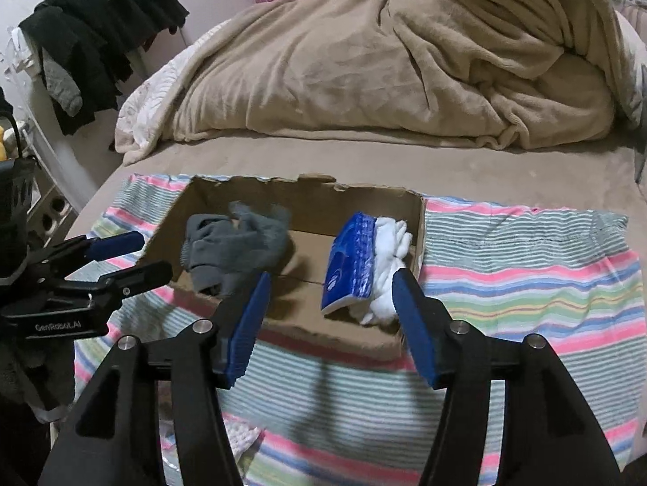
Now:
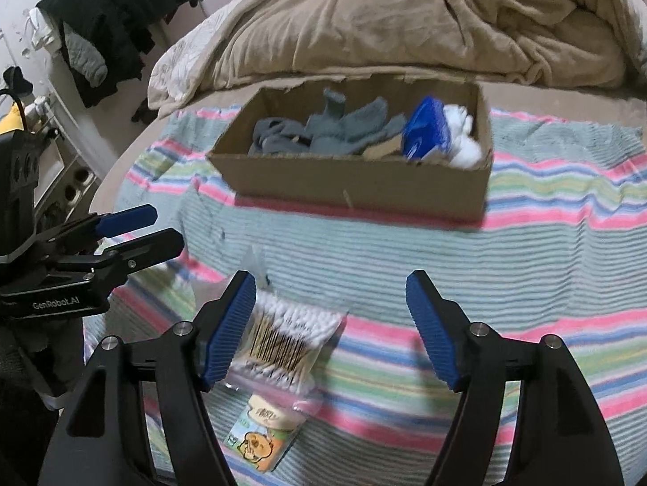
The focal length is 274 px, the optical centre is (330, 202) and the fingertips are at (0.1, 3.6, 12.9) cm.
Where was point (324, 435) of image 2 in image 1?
out of view
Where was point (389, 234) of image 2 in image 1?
[305, 368]
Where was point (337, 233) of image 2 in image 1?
[257, 357]
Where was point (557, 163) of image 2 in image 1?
[515, 274]
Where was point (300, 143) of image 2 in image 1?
[227, 252]
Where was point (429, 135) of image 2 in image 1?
[348, 273]
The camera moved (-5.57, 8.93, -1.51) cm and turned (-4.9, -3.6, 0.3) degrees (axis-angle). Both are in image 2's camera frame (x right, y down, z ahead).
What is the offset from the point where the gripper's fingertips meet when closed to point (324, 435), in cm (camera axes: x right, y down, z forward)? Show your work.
Match in image 1: out of view, so can't triangulate
Depth by eye ≈ 15.1 cm
Right of the camera ≈ -0.5 cm
Down from the camera ≈ 17.6 cm
From the fingertips = (right, down, depth) − fingertips = (-0.5, 17.6, 15.1) − (0.1, 3.6, 12.9) = (-0.6, 14.0, 2.2) cm
Between the fingers? no
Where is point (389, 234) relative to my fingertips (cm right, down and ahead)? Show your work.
Match in image 1: (305, 368)
Lens distortion: too large to triangulate
Depth by eye ≈ 21.7 cm
Right of the camera ≈ 4.8 cm
Down from the camera ≈ 2.7 cm
From the fingertips = (right, down, depth) − fingertips = (4.8, 2.7, 21.7) − (0.1, 3.6, 12.9) = (4.7, -0.9, 8.8) cm
Between the fingers? no
